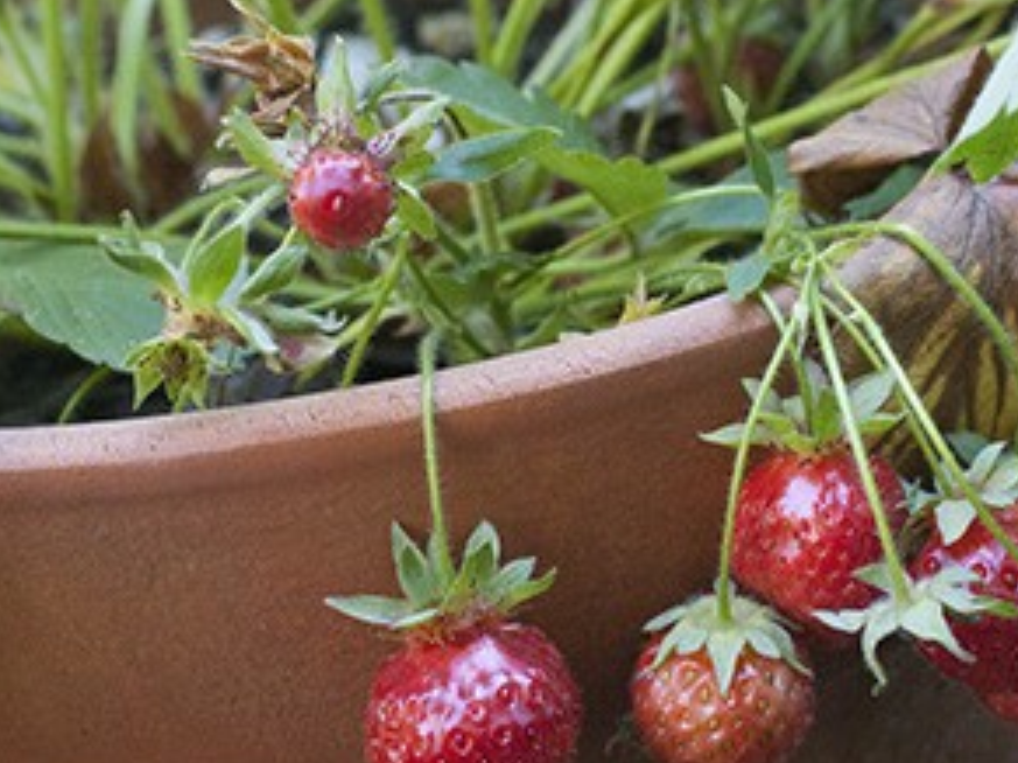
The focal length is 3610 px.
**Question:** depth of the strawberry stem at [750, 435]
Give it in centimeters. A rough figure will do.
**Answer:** Around 38 centimeters

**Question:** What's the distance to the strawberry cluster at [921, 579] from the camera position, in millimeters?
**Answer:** Around 374 millimeters

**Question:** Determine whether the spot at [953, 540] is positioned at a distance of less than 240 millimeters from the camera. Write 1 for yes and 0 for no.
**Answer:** 0

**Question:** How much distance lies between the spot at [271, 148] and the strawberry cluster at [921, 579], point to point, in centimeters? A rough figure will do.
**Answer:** Around 8 centimeters

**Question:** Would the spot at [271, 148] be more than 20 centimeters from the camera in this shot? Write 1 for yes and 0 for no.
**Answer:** 1

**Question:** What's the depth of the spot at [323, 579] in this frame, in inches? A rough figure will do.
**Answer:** Around 15 inches

